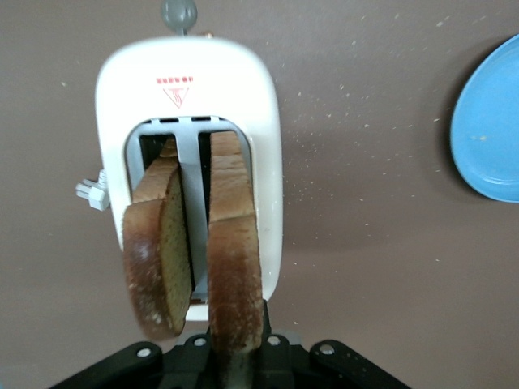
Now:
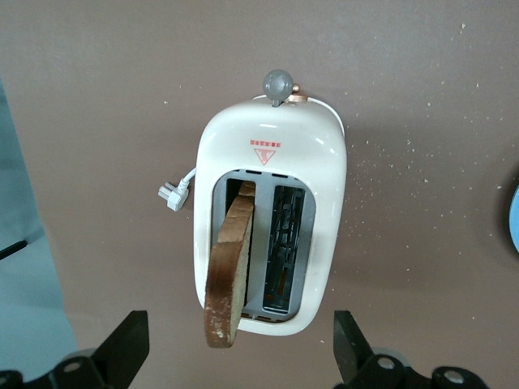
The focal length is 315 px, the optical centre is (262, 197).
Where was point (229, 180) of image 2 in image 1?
[142, 137]
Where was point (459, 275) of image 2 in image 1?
[416, 219]
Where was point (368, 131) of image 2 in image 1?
[298, 82]
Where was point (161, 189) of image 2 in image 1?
[79, 187]
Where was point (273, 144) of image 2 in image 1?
[185, 79]
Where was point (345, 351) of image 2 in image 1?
on the gripper
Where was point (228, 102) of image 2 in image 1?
hidden
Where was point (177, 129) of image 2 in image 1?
[85, 114]
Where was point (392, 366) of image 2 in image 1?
on the gripper
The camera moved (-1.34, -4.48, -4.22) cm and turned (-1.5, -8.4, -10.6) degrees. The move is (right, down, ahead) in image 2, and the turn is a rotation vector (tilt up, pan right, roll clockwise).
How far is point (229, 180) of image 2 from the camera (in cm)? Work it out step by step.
Match in image 1: (142, 137)
Lens distortion: small
Without the rotation = (142, 137) rotated by (1.5, 8.4, 10.6) degrees = (205, 115)
Parallax in y = 115 - 180 = -65 px
Pixels from centre = 115 - 197 = -82 px
Depth = (focal length · move down - pixels from centre · move ahead) / parallax = (315 · (-4.48) - (-82) · (-4.22)) / (-65) = (-1411.2 - 346.04) / (-65) = -1757.24 / (-65) = 27.0 cm
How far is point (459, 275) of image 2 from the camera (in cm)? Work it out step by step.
Match in image 1: (416, 219)
Lens distortion: small
Without the rotation = (416, 219) rotated by (1.5, 8.4, 10.6) degrees = (471, 247)
Parallax in y = 247 - 275 = -28 px
Pixels from centre = 247 - 197 = 50 px
Depth = (focal length · move down - pixels from centre · move ahead) / parallax = (315 · (-4.48) - 50 · (-4.22)) / (-28) = (-1411.2 - (-211)) / (-28) = -1200.2 / (-28) = 42.9 cm
